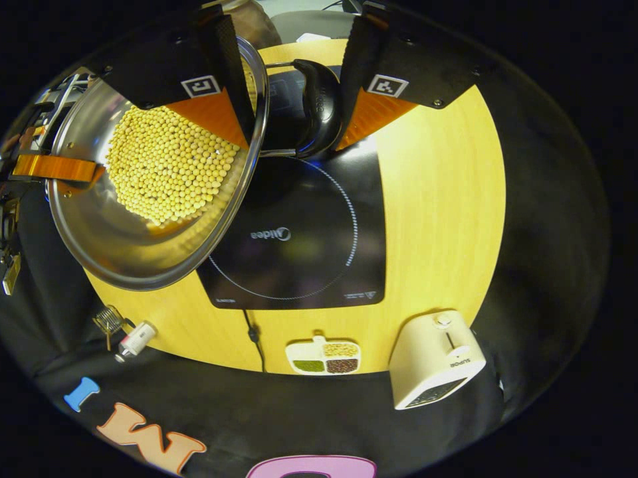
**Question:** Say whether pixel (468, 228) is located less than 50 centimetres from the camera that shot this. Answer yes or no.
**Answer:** yes

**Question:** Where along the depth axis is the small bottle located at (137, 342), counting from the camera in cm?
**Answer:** 35.6 centimetres

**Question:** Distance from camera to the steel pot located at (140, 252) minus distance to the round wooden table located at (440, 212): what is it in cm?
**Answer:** -10.8 centimetres

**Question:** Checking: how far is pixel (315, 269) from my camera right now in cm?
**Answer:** 26.4 centimetres

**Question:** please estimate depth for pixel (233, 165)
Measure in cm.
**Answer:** 16.8 centimetres

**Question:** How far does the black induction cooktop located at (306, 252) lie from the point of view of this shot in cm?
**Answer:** 25.4 centimetres

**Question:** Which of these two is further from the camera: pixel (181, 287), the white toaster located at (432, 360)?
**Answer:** pixel (181, 287)

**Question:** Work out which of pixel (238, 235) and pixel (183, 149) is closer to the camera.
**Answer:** pixel (183, 149)

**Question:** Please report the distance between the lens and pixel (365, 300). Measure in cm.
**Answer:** 27.8 centimetres

